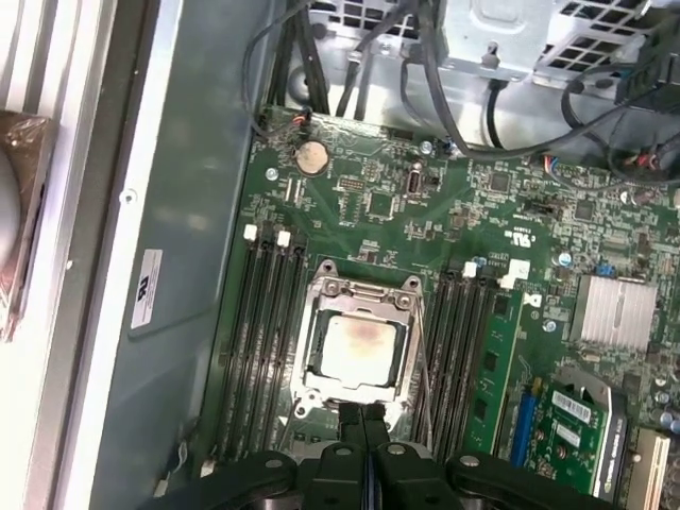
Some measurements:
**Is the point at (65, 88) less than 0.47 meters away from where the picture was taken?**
Yes

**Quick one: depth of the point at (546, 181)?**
273 millimeters

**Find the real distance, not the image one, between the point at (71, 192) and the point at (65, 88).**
73 millimeters

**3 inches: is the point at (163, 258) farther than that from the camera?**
Yes

